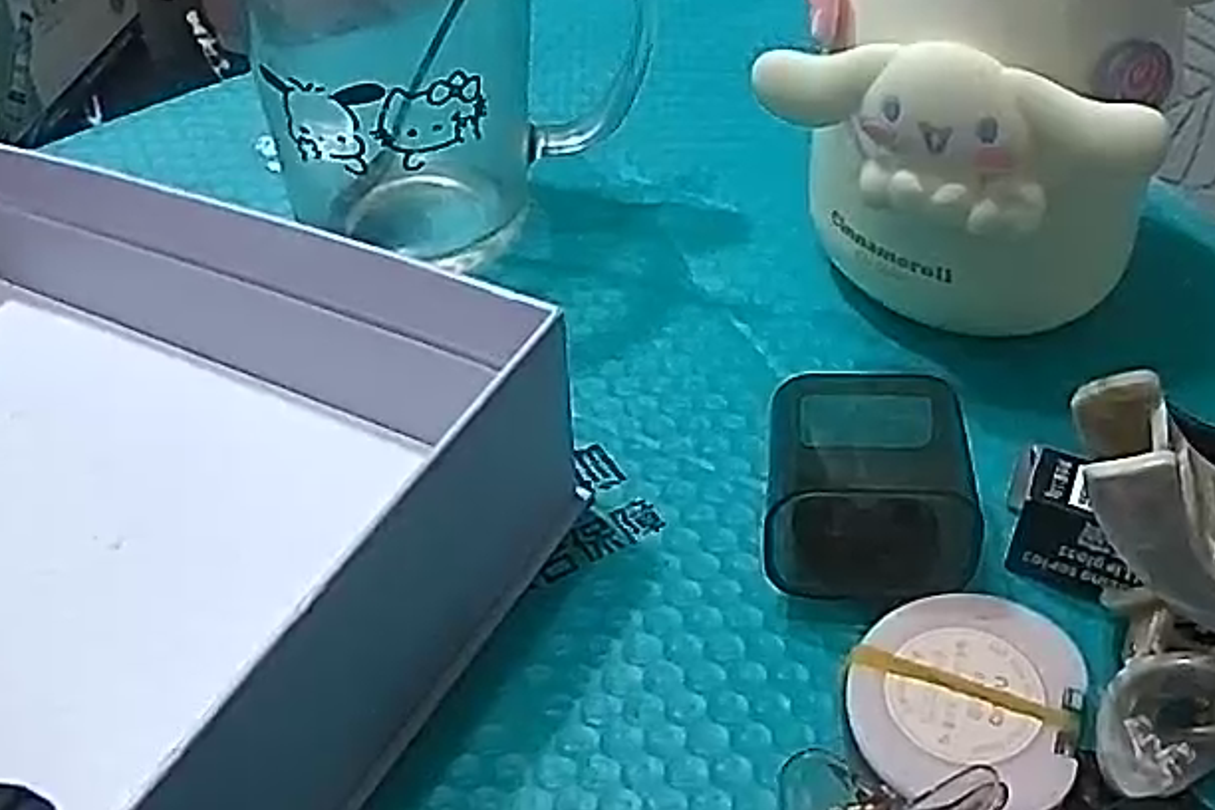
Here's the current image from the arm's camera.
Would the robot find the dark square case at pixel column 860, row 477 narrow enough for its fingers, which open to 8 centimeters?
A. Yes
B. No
A
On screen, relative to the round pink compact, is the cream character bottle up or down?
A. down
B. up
B
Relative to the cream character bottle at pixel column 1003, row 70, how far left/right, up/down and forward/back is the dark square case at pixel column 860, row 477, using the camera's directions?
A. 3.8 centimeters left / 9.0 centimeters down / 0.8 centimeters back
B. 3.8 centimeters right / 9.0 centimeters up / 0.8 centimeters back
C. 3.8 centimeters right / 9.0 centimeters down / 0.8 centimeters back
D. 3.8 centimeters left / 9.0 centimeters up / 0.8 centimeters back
A
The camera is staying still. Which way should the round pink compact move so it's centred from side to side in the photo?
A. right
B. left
B
